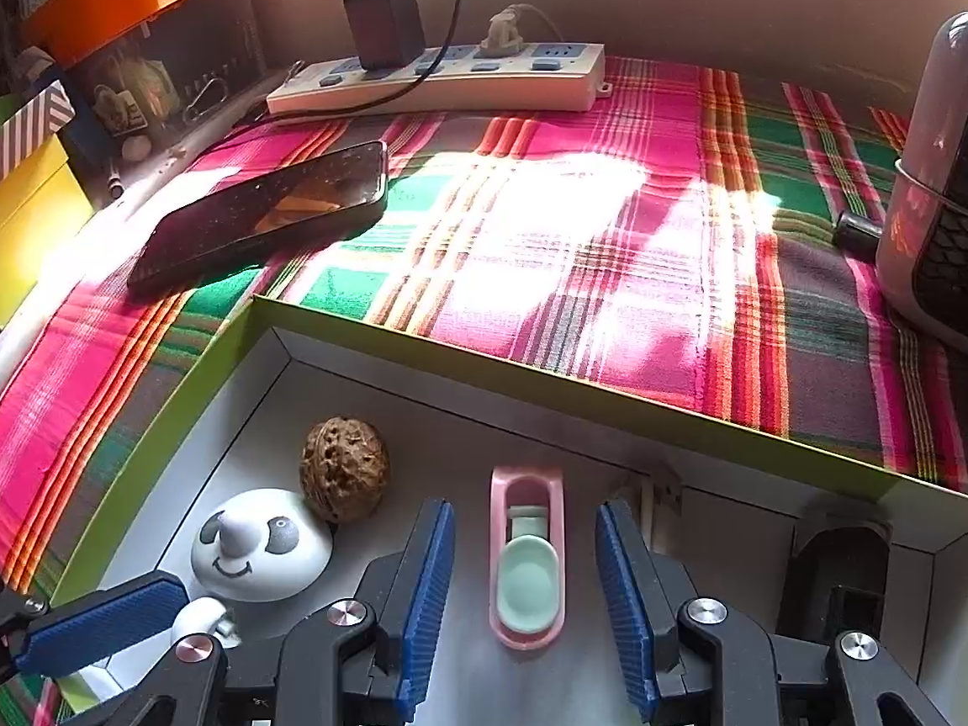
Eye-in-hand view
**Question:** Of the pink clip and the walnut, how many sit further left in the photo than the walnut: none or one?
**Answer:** None

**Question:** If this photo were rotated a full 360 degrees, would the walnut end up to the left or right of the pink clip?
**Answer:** Left

